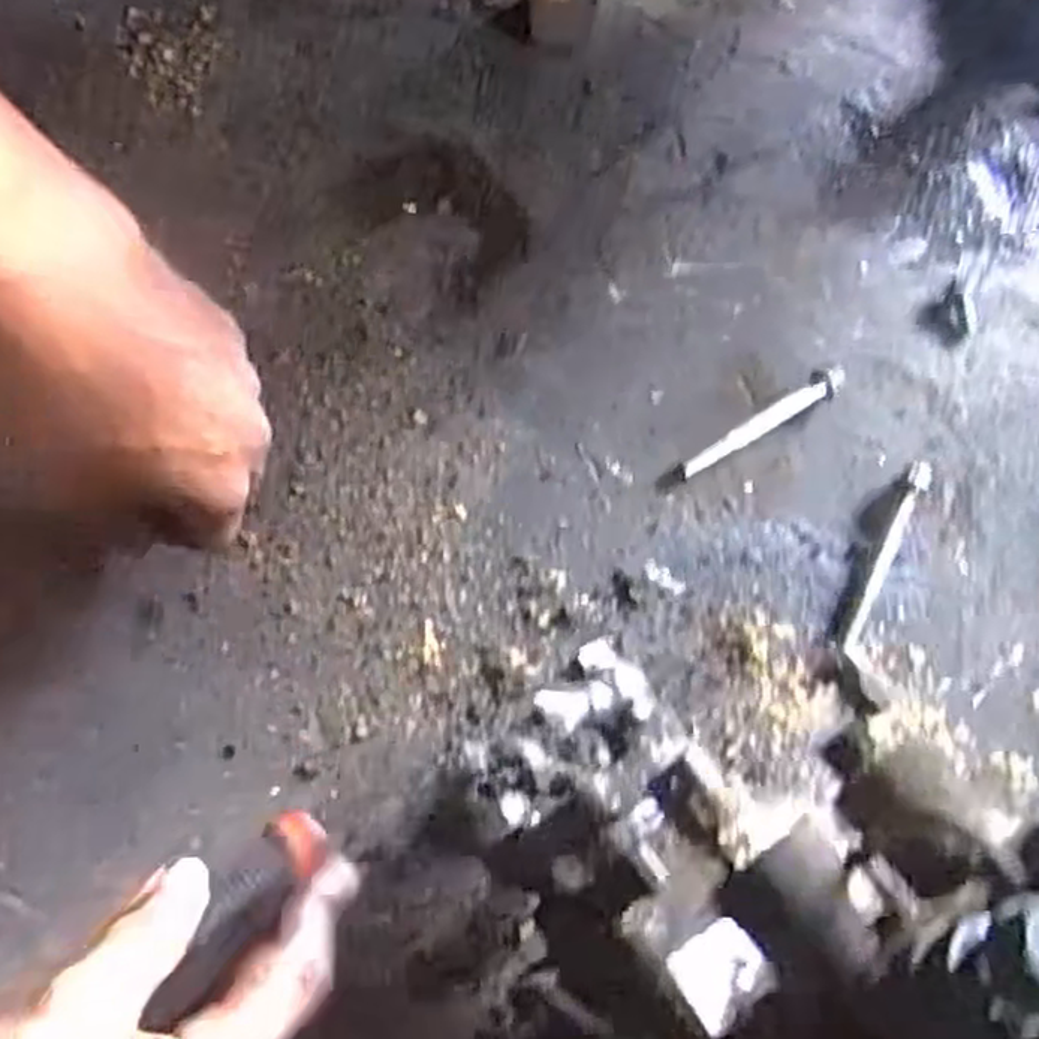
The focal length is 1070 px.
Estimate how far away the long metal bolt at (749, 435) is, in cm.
51.3
